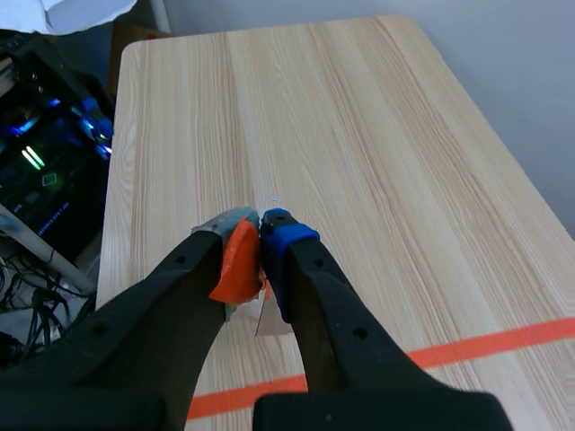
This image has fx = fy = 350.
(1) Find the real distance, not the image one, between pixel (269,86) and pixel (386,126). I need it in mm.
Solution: From pixel (269,86) to pixel (386,126) it is 213mm.
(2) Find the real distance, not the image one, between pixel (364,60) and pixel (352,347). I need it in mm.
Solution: From pixel (364,60) to pixel (352,347) it is 680mm.
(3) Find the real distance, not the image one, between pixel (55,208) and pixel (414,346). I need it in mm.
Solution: From pixel (55,208) to pixel (414,346) it is 1130mm.
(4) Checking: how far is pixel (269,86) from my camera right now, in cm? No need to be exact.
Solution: Looking through the camera, pixel (269,86) is about 61cm away.
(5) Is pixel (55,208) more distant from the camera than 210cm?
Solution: no
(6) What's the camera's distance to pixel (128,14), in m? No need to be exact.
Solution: Pixel (128,14) lies at roughly 0.98m from the camera.
